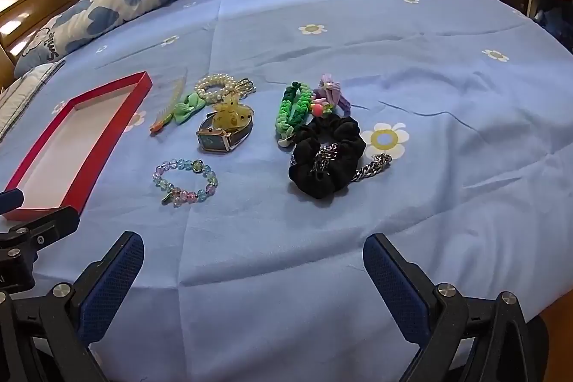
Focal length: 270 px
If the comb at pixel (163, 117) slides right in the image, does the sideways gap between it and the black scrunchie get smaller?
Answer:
Yes
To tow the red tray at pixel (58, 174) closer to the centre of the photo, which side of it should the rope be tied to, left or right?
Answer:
Right
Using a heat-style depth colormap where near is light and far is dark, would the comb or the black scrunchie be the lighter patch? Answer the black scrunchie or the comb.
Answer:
The black scrunchie
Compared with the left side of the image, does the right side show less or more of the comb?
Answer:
Less
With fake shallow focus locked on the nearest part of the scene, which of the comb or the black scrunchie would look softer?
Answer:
The comb
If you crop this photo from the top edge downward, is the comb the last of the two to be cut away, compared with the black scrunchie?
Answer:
No
